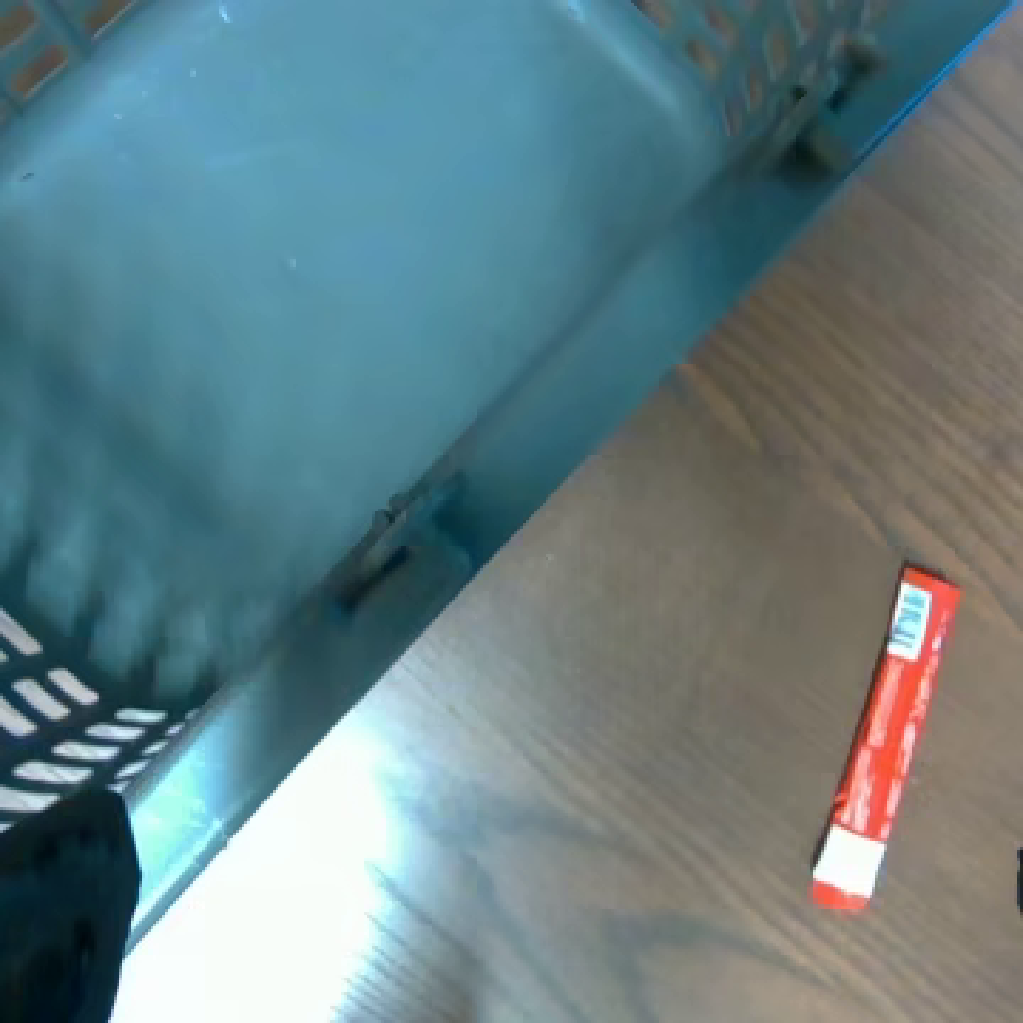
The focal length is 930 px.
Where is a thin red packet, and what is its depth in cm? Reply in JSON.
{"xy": [868, 797], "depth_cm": 42.5}
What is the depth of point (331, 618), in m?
0.14
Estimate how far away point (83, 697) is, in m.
0.37
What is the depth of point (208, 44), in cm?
41.8
